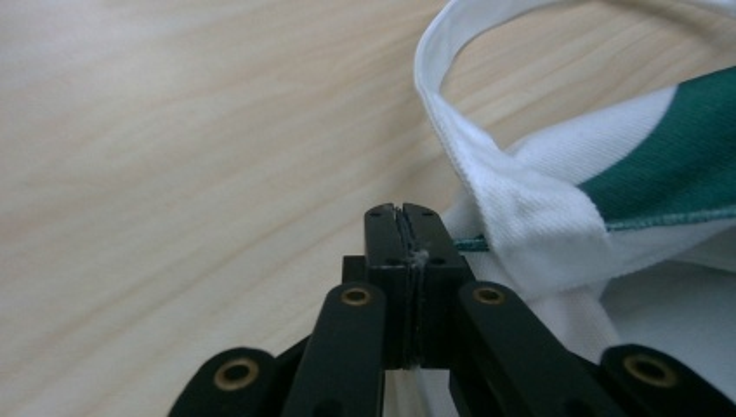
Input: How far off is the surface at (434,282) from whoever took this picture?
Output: 0.079 metres.
